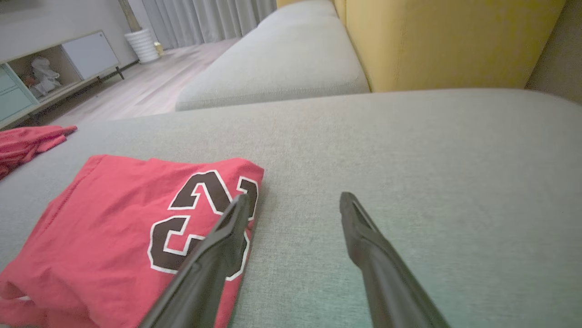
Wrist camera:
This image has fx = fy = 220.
Is the camera more than 300 mm away from point (217, 169)?
no
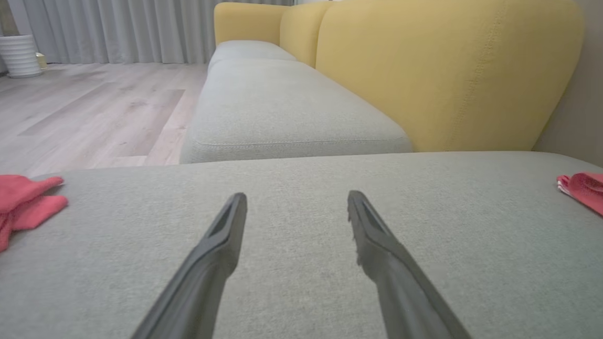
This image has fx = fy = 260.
Is the camera more than 3000 mm away from point (71, 119)?
no
